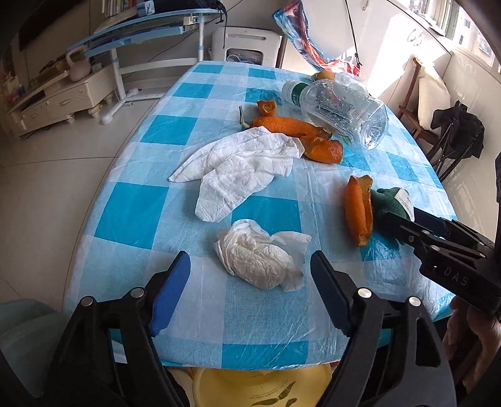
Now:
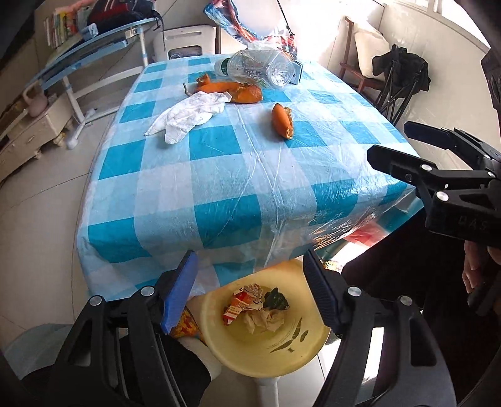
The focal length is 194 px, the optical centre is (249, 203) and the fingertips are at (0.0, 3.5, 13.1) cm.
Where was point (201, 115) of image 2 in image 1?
[258, 177]
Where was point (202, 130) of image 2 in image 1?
[254, 199]
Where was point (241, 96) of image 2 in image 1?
[316, 151]
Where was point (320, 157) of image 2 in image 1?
[391, 278]
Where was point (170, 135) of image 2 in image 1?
[206, 205]
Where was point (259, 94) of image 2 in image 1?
[339, 154]
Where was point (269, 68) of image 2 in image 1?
[363, 124]
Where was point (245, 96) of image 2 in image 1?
[322, 152]
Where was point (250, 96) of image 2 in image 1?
[327, 154]
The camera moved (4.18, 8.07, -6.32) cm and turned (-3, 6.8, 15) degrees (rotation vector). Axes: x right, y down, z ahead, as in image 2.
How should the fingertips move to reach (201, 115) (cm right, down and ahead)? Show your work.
Same point in image 1: (258, 177)
Lens distortion: too large to triangulate
Estimated depth ≈ 21.6 cm
Right of the camera ≈ -5.9 cm
Down from the camera ≈ -10.8 cm
From the fingertips = (right, down, depth) - fingertips = (-5.9, -10.8, 21.6) - (0.0, 3.5, 13.1) = (-5.9, -14.3, 8.5) cm
Is that point where the fingertips would close? no
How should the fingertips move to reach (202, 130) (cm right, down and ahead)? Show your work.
Same point in image 1: (254, 199)
Lens distortion: too large to triangulate
Estimated depth ≈ 22.1 cm
Right of the camera ≈ -5.8 cm
Down from the camera ≈ -8.9 cm
From the fingertips = (right, down, depth) - fingertips = (-5.8, -8.9, 22.1) - (0.0, 3.5, 13.1) = (-5.8, -12.4, 9.0) cm
Is that point where the fingertips would close? no
